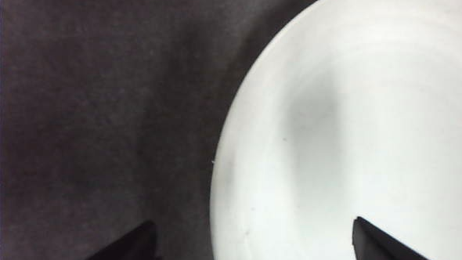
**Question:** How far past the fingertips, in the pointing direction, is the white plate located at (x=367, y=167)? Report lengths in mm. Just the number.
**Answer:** 60

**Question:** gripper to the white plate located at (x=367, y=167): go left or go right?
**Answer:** right

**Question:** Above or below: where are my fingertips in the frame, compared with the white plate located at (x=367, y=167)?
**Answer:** below

